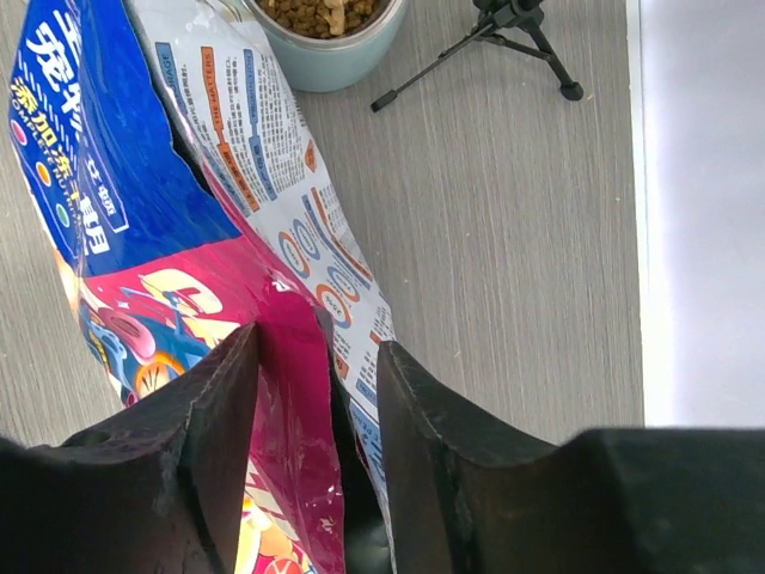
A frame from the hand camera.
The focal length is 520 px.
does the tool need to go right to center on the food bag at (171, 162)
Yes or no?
no

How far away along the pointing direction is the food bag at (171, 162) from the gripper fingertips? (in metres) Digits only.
0.046

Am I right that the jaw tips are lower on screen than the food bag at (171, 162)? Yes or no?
yes

